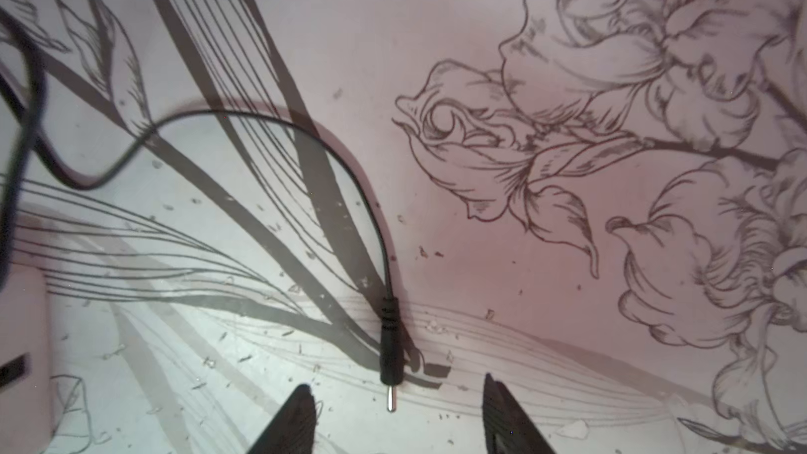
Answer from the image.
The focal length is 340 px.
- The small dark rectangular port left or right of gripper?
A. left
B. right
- A
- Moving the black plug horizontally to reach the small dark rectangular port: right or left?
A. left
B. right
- A
